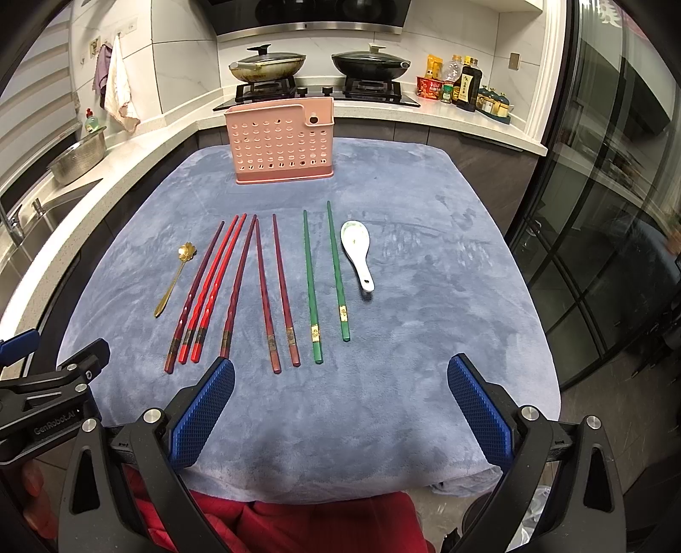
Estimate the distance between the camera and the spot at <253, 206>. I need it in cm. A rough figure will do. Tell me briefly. 40 cm or so.
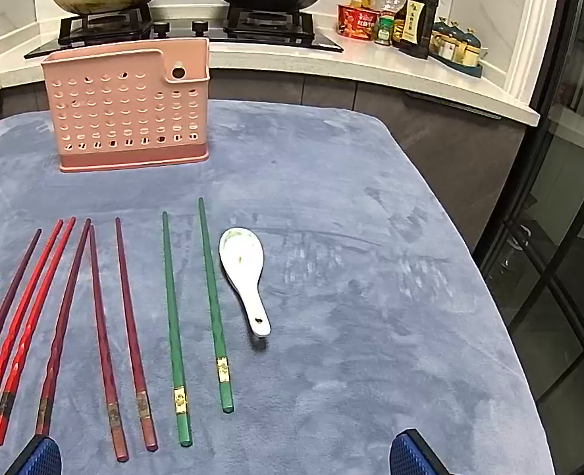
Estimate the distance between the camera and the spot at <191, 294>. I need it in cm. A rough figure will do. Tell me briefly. 31 cm or so.
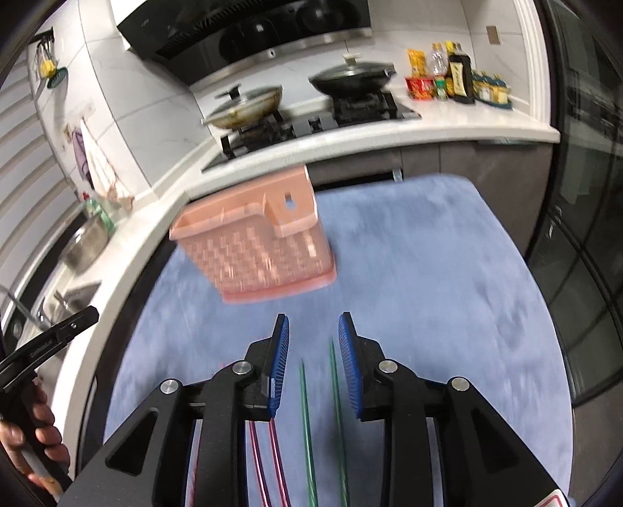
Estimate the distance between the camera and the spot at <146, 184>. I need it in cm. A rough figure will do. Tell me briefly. 68 cm or so.
